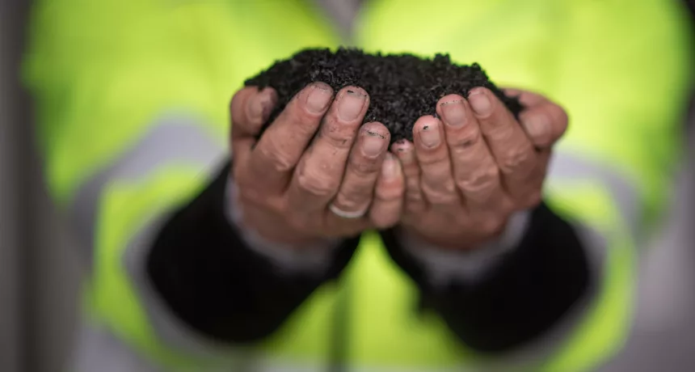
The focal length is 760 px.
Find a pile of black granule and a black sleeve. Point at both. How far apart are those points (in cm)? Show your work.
Pile of black granule: pixel (381, 80), depth ≈ 44.0 cm
Black sleeve: pixel (225, 273), depth ≈ 53.1 cm
Difference across the image ≈ 16.1 cm
Depth difference = 53.1 - 44.0 = 9.1 cm
Straight-line distance = √(difference across the image² + depth difference²) = √(16.1² + 9.1²) = 18.5 cm
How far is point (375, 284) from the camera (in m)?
0.62
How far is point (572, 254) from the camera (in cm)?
54.9
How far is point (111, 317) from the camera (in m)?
0.61
